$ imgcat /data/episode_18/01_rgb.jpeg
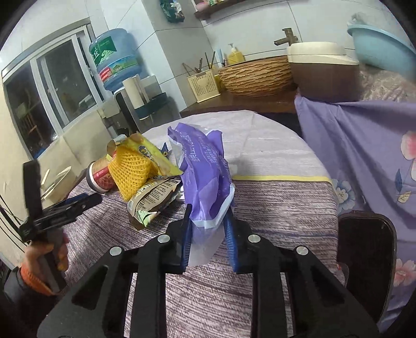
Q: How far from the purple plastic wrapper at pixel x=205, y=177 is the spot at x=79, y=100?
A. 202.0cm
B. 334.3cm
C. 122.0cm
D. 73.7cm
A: C
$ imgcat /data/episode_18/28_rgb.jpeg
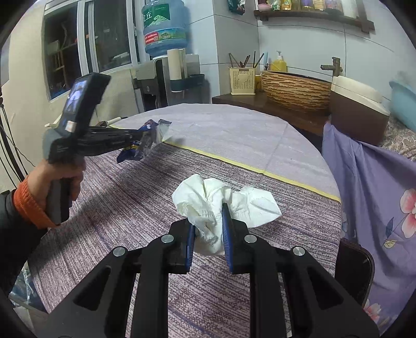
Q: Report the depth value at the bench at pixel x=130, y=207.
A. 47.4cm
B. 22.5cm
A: B
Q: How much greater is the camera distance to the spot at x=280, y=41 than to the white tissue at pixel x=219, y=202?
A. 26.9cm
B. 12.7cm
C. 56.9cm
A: C
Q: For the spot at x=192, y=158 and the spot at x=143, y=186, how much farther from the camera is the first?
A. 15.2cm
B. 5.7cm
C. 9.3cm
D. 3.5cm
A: B
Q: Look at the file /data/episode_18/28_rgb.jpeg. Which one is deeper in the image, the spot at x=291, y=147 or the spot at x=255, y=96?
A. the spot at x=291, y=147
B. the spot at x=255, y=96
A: B
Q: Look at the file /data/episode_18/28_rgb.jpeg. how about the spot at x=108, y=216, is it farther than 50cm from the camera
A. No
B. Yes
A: A
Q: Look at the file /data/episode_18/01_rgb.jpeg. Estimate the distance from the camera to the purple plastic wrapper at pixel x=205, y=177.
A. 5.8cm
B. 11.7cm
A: B
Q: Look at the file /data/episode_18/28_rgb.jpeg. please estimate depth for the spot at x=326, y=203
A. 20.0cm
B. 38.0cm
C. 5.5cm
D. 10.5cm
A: A
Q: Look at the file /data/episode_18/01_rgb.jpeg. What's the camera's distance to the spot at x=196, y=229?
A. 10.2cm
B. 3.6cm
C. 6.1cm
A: A
